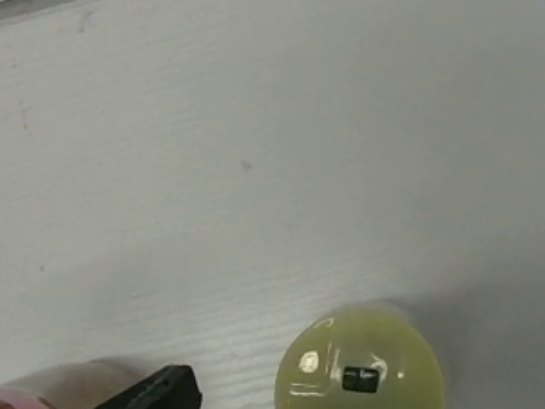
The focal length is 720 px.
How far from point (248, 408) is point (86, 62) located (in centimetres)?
17.0

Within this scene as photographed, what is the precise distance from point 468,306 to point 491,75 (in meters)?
0.102

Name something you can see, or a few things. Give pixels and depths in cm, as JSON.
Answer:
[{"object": "yellow-green-capped bottle", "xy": [359, 379], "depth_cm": 19.0}]

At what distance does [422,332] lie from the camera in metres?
0.291

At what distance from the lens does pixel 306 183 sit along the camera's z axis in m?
0.312

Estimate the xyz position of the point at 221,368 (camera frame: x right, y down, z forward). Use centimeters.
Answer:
(-2.1, 7.0, 30.2)

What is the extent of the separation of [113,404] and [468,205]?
0.213 meters

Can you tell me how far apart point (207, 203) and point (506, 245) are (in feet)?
0.426

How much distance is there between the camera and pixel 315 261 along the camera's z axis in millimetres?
305

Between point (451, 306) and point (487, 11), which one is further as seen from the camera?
point (487, 11)

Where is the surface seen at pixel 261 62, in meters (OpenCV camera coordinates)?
(-0.004, -0.062, 0.327)

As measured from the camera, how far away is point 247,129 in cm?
32.2

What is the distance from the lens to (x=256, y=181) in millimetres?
316

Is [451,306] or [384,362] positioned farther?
[451,306]

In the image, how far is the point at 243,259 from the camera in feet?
1.018

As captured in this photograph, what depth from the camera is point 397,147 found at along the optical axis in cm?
30.9

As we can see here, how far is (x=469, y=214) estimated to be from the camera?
0.298 meters

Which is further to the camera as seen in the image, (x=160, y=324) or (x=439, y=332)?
(x=160, y=324)
